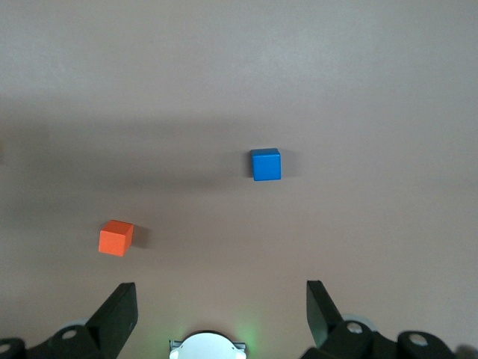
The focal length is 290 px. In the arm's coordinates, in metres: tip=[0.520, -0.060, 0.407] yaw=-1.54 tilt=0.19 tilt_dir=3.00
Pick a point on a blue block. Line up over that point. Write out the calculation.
Blue block: at (266, 158)
Going straight down, the gripper lands at: (239, 147)
Error right in the picture: about 0.048 m
Error up in the picture: about -0.012 m
Picture right, in the arm's axes = (cos(yaw), sin(yaw)) = (cos(-1.54), sin(-1.54)) = (0.031, -1.000)
Picture up, in the arm's axes = (-sin(yaw), cos(yaw)) = (1.000, 0.031)
Move = error right * picture right + error up * picture up = 0.048 * (0.031, -1.000) + (-0.012) * (1.000, 0.031) = (-0.011, -0.048) m
Goal = tip + move = (0.520, -0.060) + (-0.011, -0.048) = (0.509, -0.108) m
Distance to move = sqrt((-0.011)^2 + (-0.048)^2) = 0.049 m
Lined up before moving (within 0.02 m)? 0.049 >= 0.02, so no
